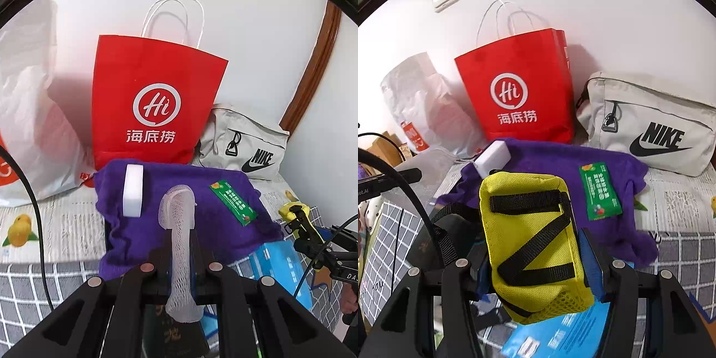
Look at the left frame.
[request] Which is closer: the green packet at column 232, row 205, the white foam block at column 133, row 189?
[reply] The white foam block is nearer the lens.
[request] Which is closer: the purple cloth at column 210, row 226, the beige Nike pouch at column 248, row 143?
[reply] The purple cloth is nearer the lens.
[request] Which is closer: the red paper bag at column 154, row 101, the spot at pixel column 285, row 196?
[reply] The red paper bag at column 154, row 101 is nearer the lens.
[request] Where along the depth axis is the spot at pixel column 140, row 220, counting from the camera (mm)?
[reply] 280 mm from the camera.
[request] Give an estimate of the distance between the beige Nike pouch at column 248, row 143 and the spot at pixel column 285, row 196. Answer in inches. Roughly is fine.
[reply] About 10 in, straight-line.
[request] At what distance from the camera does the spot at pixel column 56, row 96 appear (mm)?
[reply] I'd estimate 271 mm.
